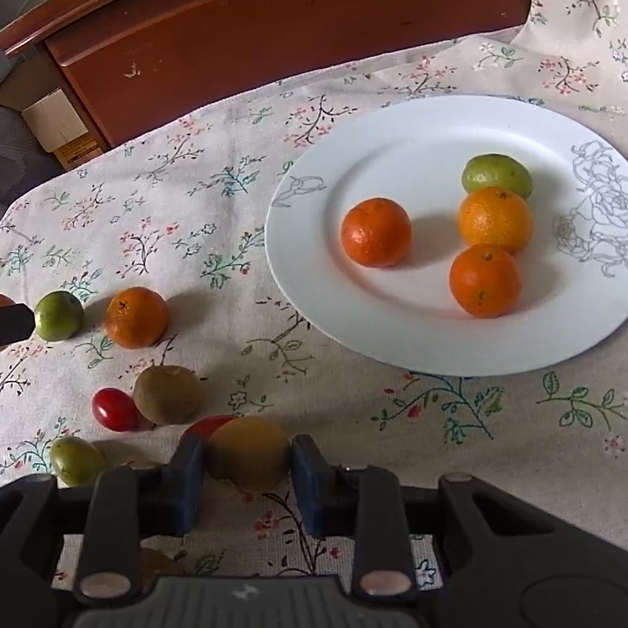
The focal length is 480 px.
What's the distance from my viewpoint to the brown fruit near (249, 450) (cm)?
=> 13.8 cm
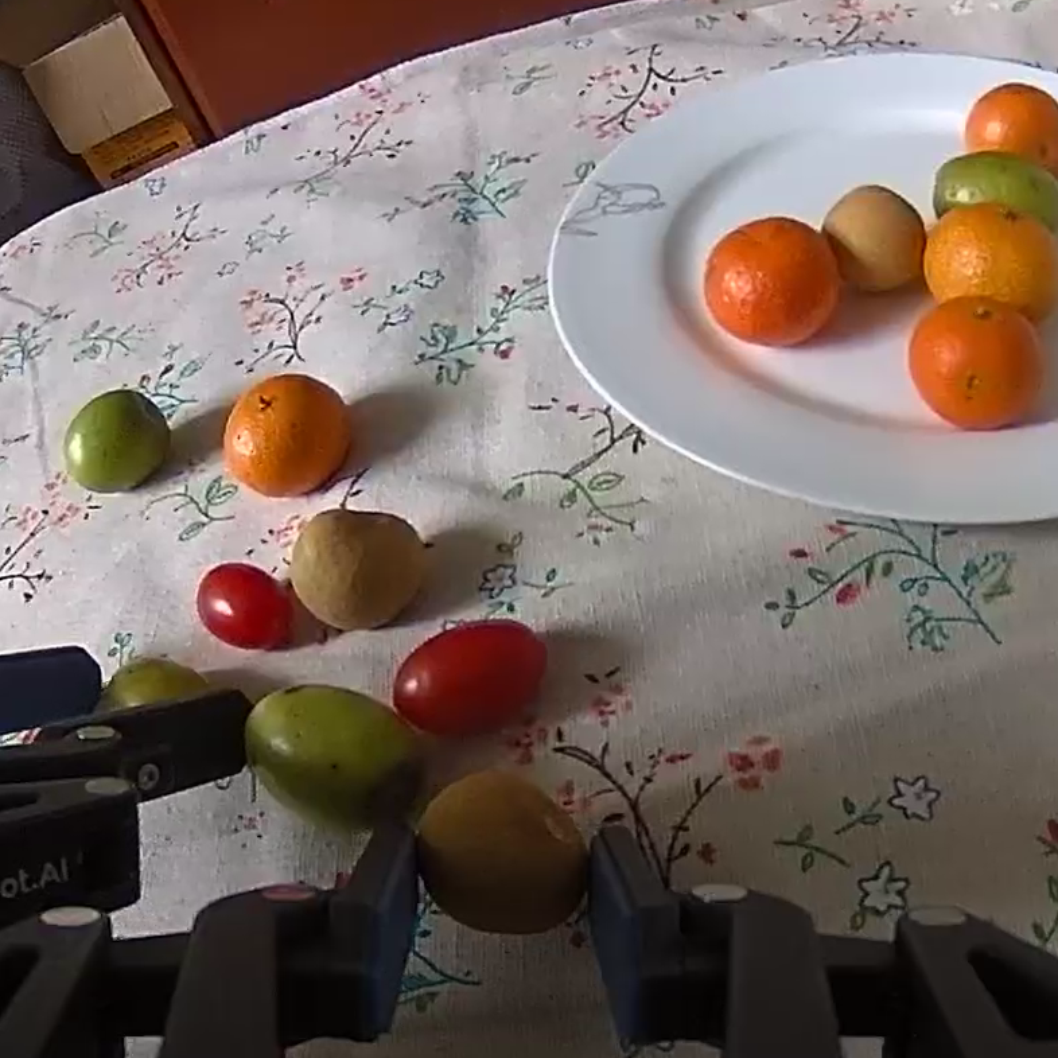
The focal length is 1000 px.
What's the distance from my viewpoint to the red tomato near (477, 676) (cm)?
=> 19.3 cm
